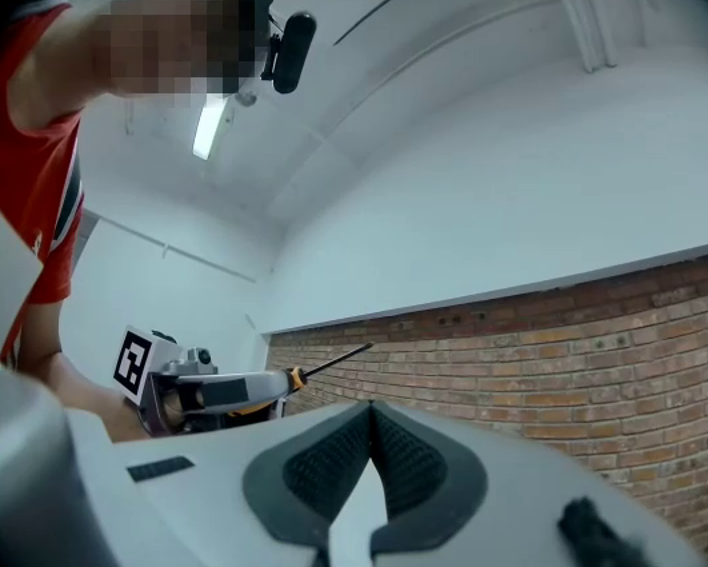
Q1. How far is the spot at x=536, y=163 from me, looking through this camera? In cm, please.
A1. 67.5 centimetres

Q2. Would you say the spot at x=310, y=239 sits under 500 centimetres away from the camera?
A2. Yep

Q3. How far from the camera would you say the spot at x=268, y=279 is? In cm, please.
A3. 287.3 centimetres

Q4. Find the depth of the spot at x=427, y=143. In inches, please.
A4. 52.9 inches

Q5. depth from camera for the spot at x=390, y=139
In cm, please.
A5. 181.4 centimetres

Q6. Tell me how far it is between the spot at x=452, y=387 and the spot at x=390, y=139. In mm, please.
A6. 2194 millimetres

